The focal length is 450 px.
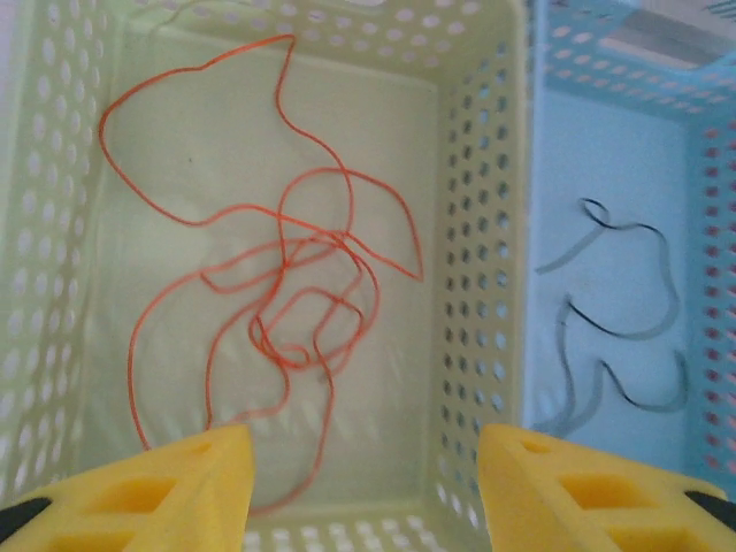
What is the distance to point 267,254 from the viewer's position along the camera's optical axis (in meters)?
0.25

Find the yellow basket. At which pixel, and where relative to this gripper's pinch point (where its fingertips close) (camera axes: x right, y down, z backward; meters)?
[472,231], offset (0.060, -0.060, -0.154)

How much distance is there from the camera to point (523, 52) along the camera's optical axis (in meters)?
0.22

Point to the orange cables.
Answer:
(299, 299)

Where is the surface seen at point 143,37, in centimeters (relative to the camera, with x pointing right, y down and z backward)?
(-11.8, -12.9, -24.1)

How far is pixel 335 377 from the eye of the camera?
259 millimetres

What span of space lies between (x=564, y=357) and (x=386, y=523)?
15.9 centimetres

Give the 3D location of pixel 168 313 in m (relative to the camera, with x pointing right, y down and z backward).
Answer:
(-0.102, 0.019, -0.237)

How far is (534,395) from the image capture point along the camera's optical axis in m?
0.30

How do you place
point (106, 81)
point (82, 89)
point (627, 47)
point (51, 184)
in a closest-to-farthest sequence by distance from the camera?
point (51, 184), point (82, 89), point (106, 81), point (627, 47)

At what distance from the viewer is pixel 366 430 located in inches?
10.35

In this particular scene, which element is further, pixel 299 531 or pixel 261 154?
pixel 261 154

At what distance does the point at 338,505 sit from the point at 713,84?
36.2 cm

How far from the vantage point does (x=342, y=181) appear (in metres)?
0.27

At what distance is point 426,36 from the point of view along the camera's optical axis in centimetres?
24.9

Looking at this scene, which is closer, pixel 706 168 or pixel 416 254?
pixel 416 254

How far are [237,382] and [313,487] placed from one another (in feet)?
0.24

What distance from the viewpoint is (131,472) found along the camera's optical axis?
0.07 m

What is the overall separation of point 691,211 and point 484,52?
219mm
